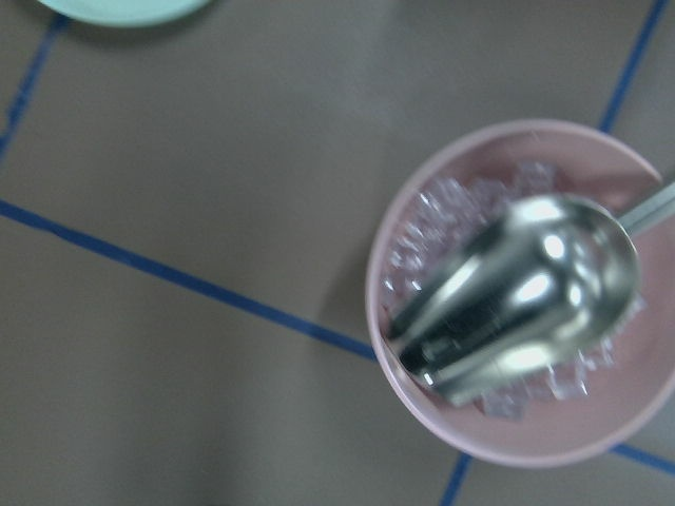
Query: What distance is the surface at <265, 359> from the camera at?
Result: 14.1 in.
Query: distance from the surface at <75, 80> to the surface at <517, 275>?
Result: 12.8 in.
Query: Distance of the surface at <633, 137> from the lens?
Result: 15.3 in.
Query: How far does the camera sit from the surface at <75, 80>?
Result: 13.5 in.
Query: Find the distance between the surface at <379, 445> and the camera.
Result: 14.4 in.
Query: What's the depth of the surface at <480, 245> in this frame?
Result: 11.4 in.
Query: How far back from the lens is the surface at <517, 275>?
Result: 11.2 in.
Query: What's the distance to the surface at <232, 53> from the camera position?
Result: 14.0 in.
